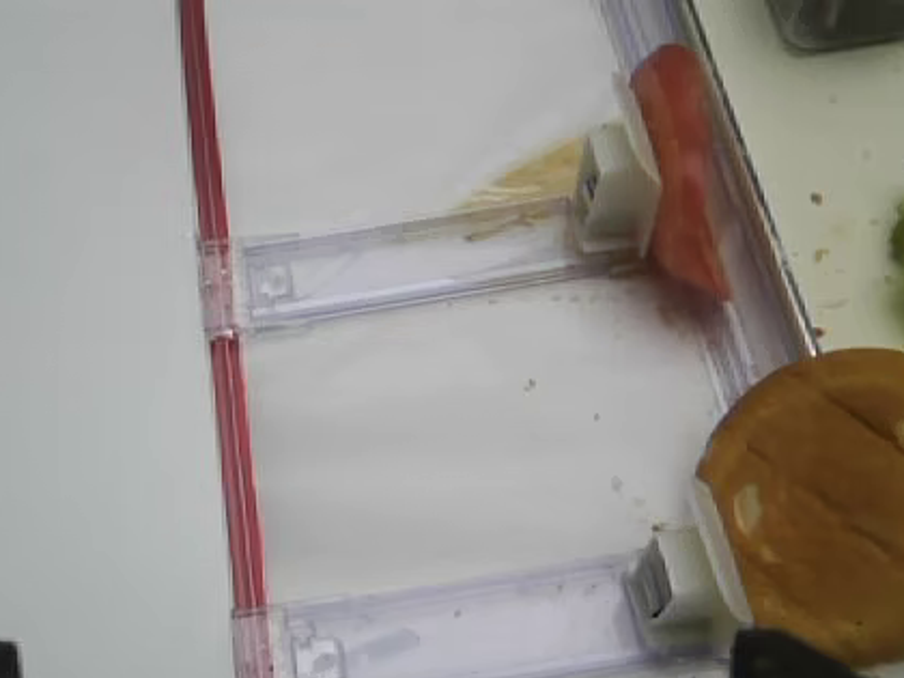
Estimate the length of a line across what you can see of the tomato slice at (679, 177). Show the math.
Real size ≈ 7.8 cm
Endpoints: (663, 45), (692, 284)
Size in the image = √((692 − 663)² + (284 − 45)²) = 241 px
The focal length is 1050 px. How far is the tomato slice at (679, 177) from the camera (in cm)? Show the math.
Distance = focal length × real size / size in the image = 1050 × 7.8 / 241 = 34.0 cm
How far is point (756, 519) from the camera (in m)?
0.300
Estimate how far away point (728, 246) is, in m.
0.353
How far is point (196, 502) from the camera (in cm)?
34.6
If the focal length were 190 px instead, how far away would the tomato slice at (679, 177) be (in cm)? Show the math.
Distance = focal length × real size / size in the image = 190 × 7.8 / 241 = 6.1 cm
